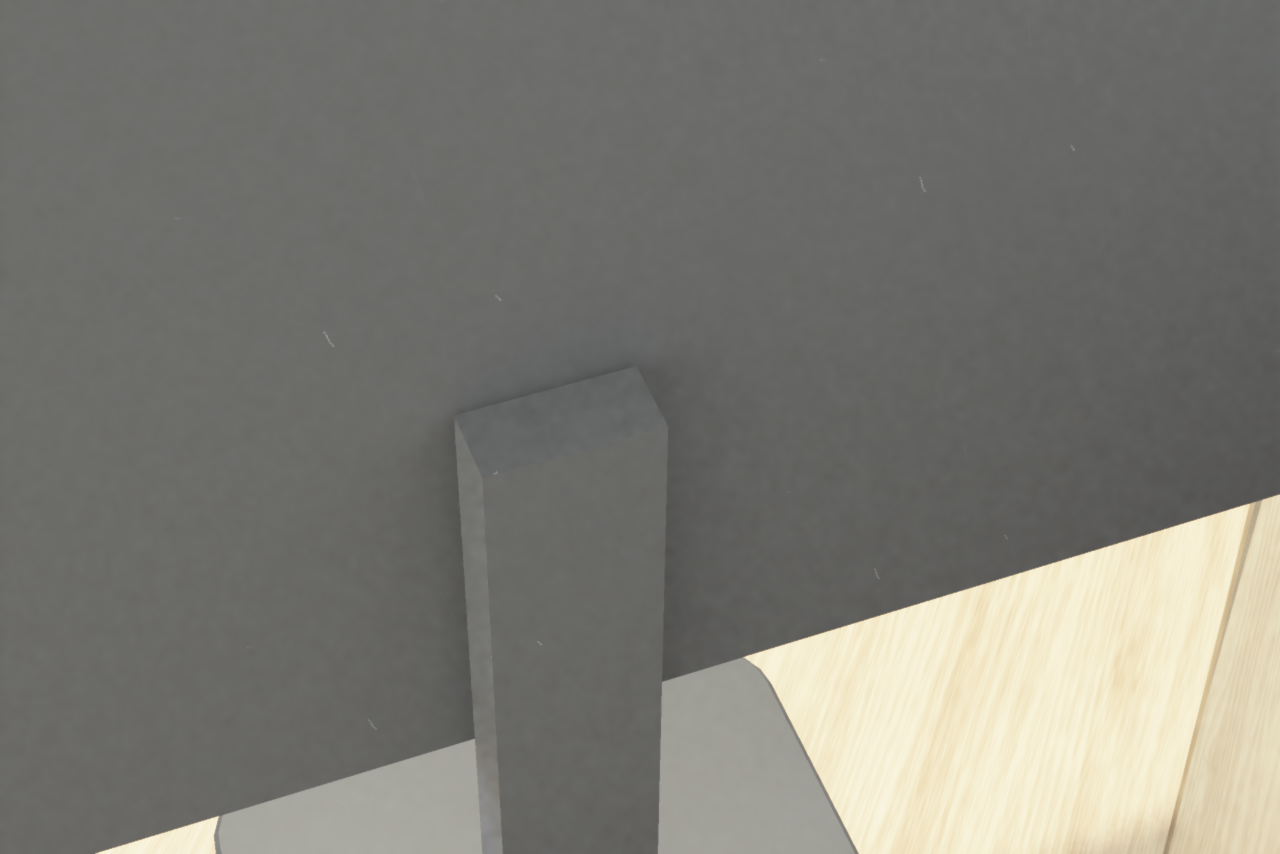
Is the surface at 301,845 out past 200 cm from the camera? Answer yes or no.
No

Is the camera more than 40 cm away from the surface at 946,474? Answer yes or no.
Yes

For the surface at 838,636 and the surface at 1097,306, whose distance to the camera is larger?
The surface at 838,636

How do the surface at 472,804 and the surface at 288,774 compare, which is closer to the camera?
The surface at 288,774

